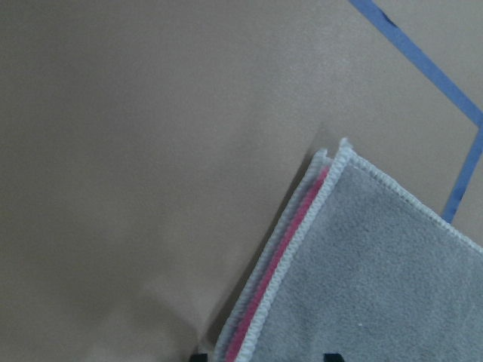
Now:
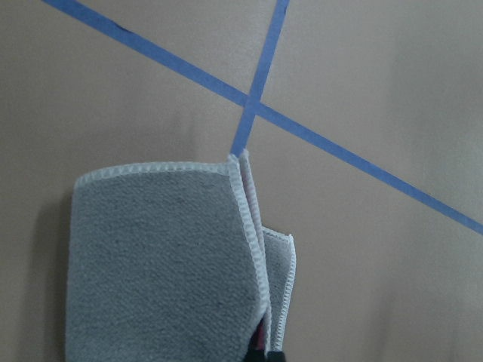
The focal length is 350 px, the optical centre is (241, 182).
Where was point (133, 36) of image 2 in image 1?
[394, 32]
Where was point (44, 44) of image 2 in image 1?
[316, 28]
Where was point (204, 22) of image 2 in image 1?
[458, 26]
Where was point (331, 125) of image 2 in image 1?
out of view
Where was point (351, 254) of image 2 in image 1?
out of view
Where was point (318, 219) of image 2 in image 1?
out of view
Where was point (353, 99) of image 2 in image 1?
out of view
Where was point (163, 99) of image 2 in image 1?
[408, 107]
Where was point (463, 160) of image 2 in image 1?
out of view
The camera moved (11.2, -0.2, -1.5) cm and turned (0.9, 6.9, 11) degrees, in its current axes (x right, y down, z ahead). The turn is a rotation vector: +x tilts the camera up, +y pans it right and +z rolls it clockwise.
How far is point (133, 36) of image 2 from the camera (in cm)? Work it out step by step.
In image 1: (394, 32)
Lens distortion: small
Corrected for the turn = (394, 32) rotated by (-0.9, -6.9, -11) degrees = (317, 23)
Parallax in x = 317 - 133 = 184 px
Pixels from centre = 317 - 241 = 76 px
Depth = (focal length * move right - pixels from centre * move ahead) / parallax = (350 * 11.2 - 76 * (-1.5)) / 184 = (3920 - (-114)) / 184 = 4034 / 184 = 21.9 cm
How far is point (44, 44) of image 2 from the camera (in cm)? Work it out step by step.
In image 1: (316, 28)
Lens distortion: small
Corrected for the turn = (316, 28) rotated by (-0.9, -6.9, -11) degrees = (243, 29)
Parallax in x = 243 - 44 = 199 px
Pixels from centre = 243 - 241 = 2 px
Depth = (focal length * move right - pixels from centre * move ahead) / parallax = (350 * 11.2 - 2 * (-1.5)) / 199 = (3920 - (-3)) / 199 = 3923 / 199 = 19.7 cm
